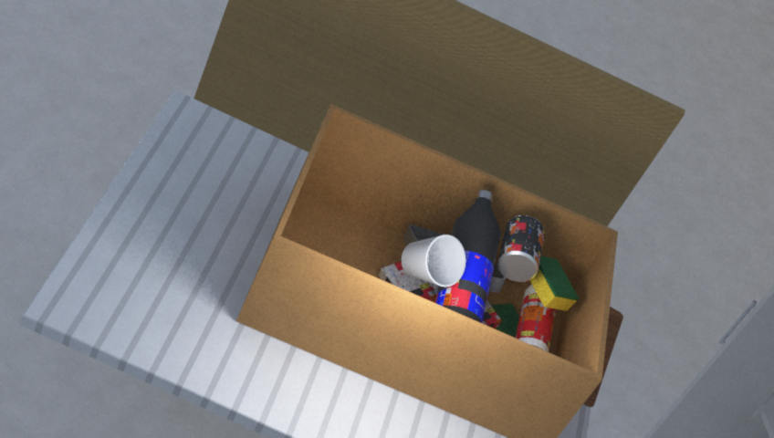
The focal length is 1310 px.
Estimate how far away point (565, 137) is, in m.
2.956
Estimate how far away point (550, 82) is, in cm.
287.8
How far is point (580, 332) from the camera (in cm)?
243.0
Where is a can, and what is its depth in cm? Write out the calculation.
Position in the image: (521, 248)
Edges: (515, 280), (527, 216)
Apparent size = sqrt((527 - 515)^2 + (280 - 216)^2) = 65 px
True size ≈ 12.3 cm
Distance = focal length * true size / apparent size = 1310 * 12.3 / 65 = 247.9 cm
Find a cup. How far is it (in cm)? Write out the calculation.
Position in the image: (434, 260)
Edges: (402, 260), (465, 260)
Apparent size = 465 - 402 = 63 px
True size ≈ 11.0 cm
Distance = focal length * true size / apparent size = 1310 * 11.0 / 63 = 228.7 cm
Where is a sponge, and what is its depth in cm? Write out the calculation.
Position in the image: (553, 285)
Edges: (539, 262), (566, 310)
Apparent size = sqrt((566 - 539)^2 + (310 - 262)^2) = 55 px
True size ≈ 10.2 cm
Distance = focal length * true size / apparent size = 1310 * 10.2 / 55 = 242.9 cm
